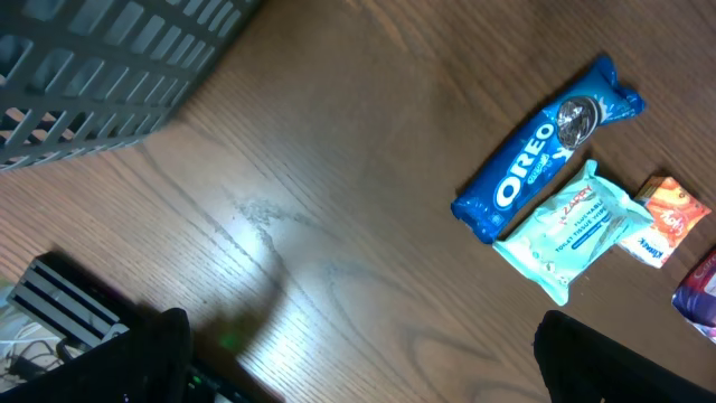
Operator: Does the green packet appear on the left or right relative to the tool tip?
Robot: Right
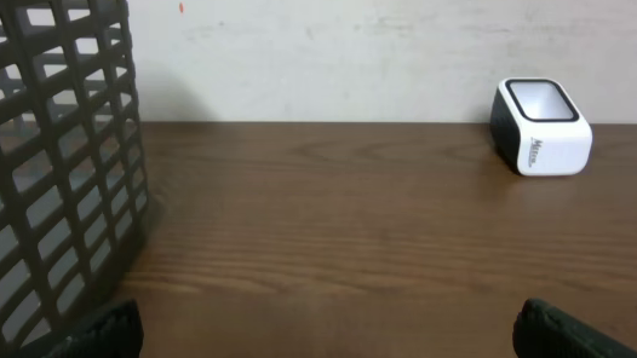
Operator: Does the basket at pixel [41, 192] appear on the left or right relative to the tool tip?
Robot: Left
